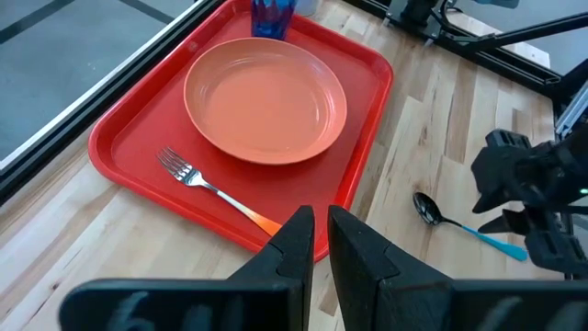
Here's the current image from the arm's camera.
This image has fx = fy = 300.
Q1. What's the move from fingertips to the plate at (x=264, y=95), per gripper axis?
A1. left 6.5 centimetres, up 0.1 centimetres and forward 40.8 centimetres

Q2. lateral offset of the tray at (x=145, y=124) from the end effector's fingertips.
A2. left 22.9 centimetres

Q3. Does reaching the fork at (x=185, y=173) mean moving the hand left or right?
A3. left

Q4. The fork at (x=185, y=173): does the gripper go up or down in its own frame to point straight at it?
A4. down

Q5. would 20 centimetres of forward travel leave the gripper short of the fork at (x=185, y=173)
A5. yes

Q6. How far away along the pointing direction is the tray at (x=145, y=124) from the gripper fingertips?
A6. approx. 32.7 centimetres

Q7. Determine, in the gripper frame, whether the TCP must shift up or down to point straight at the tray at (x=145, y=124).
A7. down

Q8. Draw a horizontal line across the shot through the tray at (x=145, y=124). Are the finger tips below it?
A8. yes

